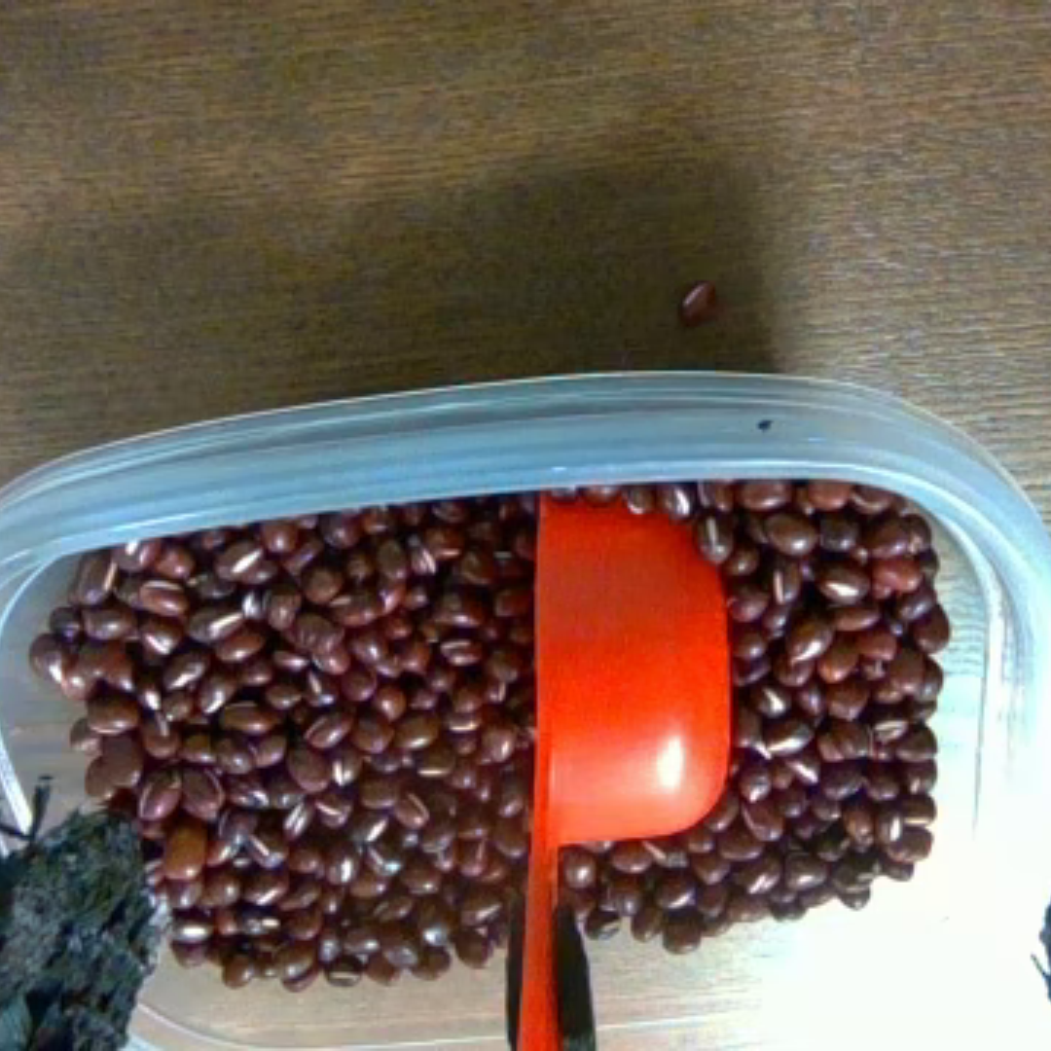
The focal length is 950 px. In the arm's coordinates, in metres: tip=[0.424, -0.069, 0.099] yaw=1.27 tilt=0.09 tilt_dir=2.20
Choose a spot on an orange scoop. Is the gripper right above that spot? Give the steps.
Orange scoop: at (632, 597)
Where the gripper would land: (598, 660)
Gap right in the picture: about 0.005 m
Gap up in the picture: about 0.007 m
Picture right, in the arm's axes = (cos(yaw), sin(yaw)) = (cos(1.27), sin(1.27)) = (0.296, 0.955)
Picture up, in the arm's axes = (-sin(yaw), cos(yaw)) = (-0.955, 0.296)
Move = gap right * picture right + gap up * picture up = 0.005 * (0.296, 0.955) + 0.007 * (-0.955, 0.296) = (-0.005, 0.007) m
New position = tip + move = (0.424, -0.069) + (-0.005, 0.007) = (0.419, -0.062) m
Distance to move = sqrt((-0.005)^2 + 0.007^2) = 0.009 m
Lined up (within 0.02 m)? 0.009 < 0.02, so yes
